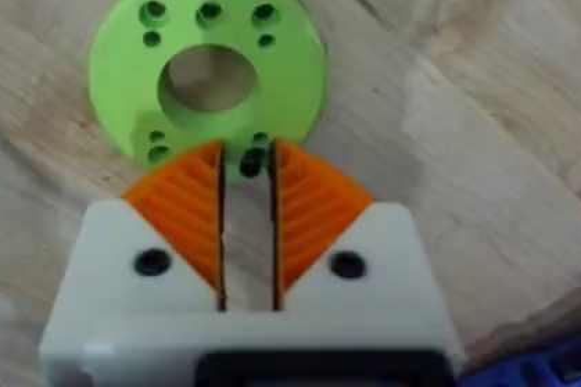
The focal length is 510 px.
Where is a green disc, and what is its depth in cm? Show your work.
Pixel: (294, 53)
Edge pixels: (90, 50), (325, 83)
Size in the image = √((325 - 90)² + (83 - 50)²) = 237 px
Actual size ≈ 8.5 cm
Distance = focal length · actual size / size in the image = 510 · 8.5 / 237 = 18.3 cm
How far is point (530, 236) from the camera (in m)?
0.252
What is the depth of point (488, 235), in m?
0.251
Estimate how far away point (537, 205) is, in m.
0.242
